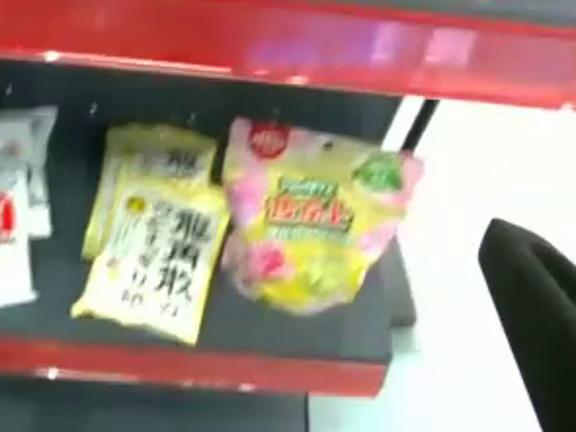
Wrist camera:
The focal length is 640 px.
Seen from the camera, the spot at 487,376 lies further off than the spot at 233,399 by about 25.5 centimetres.
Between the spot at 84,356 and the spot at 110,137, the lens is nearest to the spot at 84,356.
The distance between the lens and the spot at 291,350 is 68.0 centimetres.
